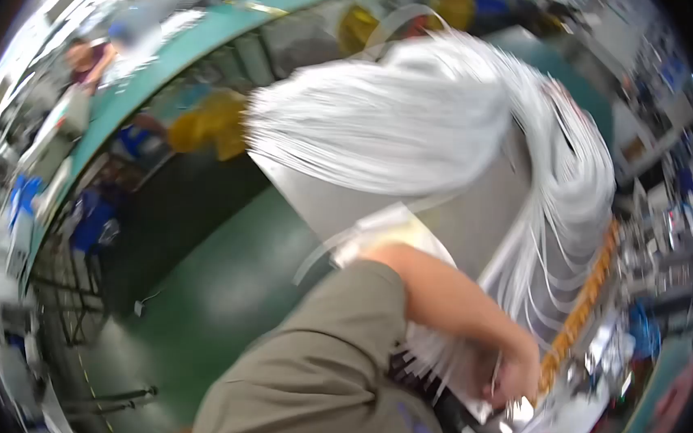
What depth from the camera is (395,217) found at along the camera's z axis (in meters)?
0.37

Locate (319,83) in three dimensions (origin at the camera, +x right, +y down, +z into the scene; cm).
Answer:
(-4.4, -22.2, 37.2)

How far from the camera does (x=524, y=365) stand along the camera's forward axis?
216 millimetres

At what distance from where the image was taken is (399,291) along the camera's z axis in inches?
9.51

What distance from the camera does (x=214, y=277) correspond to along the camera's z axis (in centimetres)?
120.4

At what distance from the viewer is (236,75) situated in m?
1.73

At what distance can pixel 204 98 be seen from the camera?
3.663ft

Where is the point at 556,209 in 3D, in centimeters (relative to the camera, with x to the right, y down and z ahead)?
(40.8, -2.2, 36.0)

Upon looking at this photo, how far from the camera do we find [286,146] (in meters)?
0.41

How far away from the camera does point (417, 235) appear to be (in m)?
0.36

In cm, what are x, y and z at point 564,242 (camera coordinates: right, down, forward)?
(43.3, 4.4, 35.4)

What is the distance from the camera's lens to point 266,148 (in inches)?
16.46
